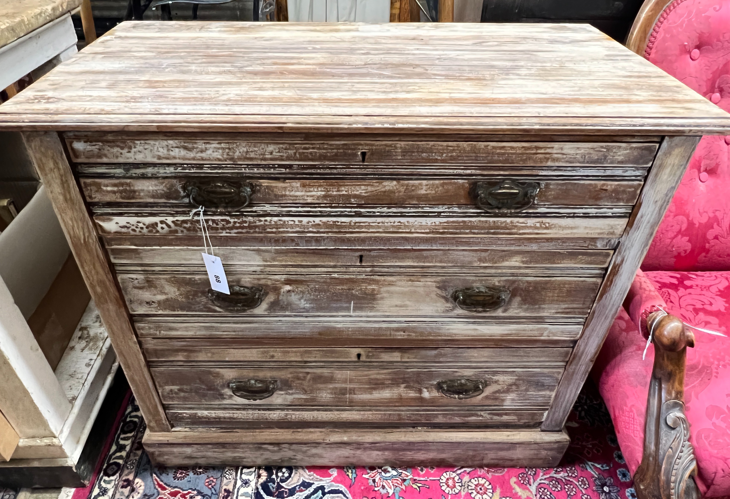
Q: I'd like the distance from the camera to the top drawer at column 359, row 151. Answer in cm. Roughly is fine. Leave out the unit.
A: 86
Q: Guess the length of the plinth base of chest. Answer in cm. Roughly is fine. Leave out the unit.
A: 87
Q: Let me know the length of the bottom drawer at column 352, row 394. Answer in cm. Roughly is fine. Leave out the unit.
A: 76
